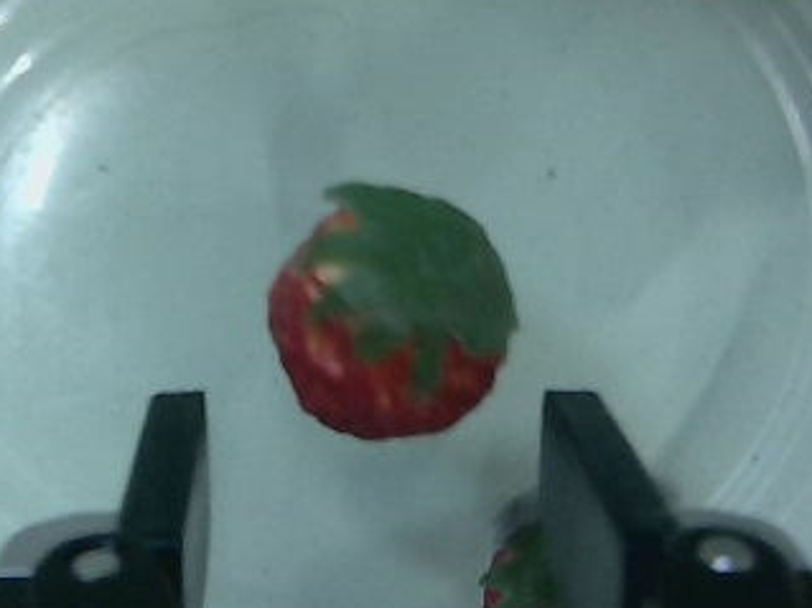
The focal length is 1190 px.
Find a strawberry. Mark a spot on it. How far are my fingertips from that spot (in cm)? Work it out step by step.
Where the fingertips would meet: at (379, 460), depth ≈ 15.9 cm
Strawberry: at (393, 304), depth ≈ 16.6 cm
Forward = object depth - fingertip depth = 16.6 - 15.9 = 0.7 cm
Right of the fingertips ≈ 0.2 cm
Down from the fingertips ≈ -2.0 cm
Distance = √(forward² + right² + down²) = √(0.7² + 0.2² + (-2.0)²) = 2.1 cm
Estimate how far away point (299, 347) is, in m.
0.17
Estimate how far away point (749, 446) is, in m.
0.19
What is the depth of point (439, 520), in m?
0.20
